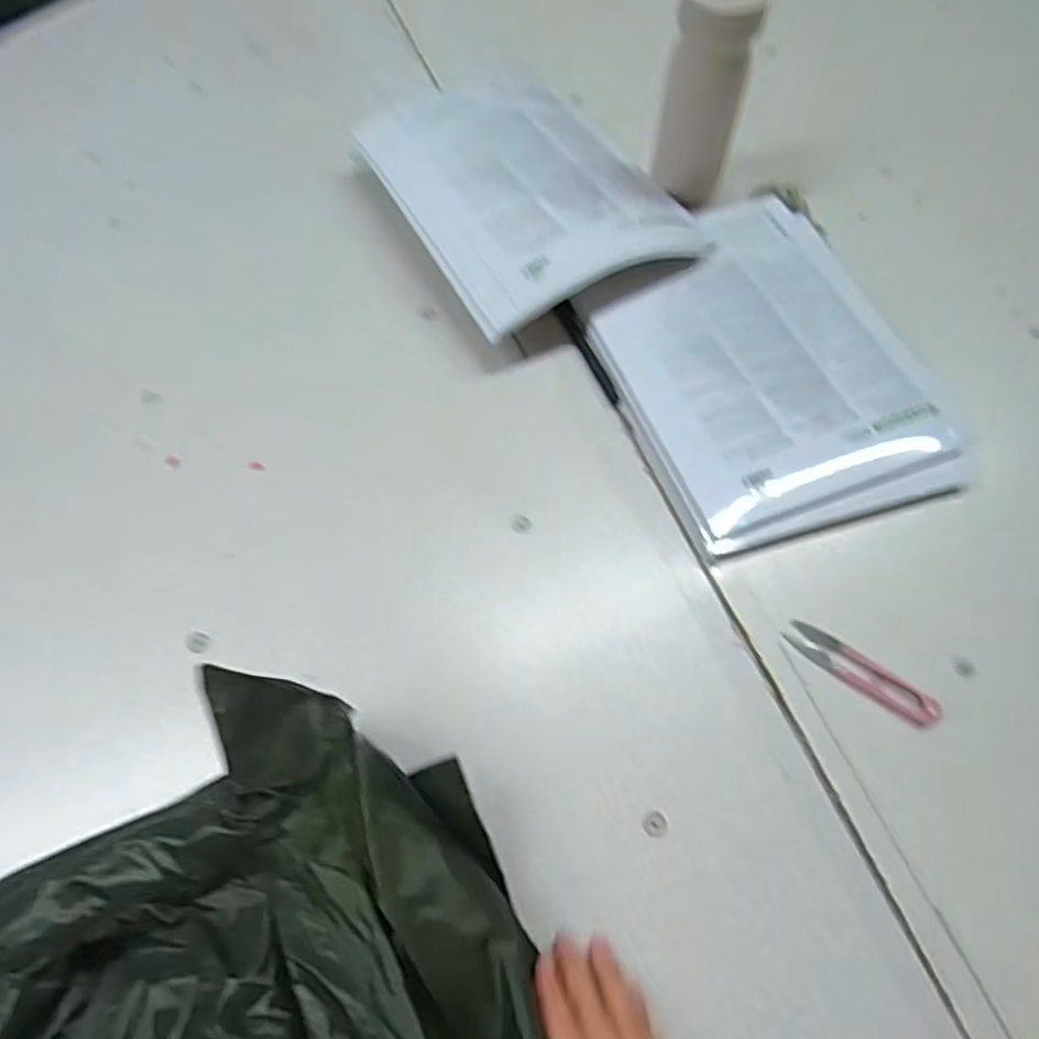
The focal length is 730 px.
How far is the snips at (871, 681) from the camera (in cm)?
48.6
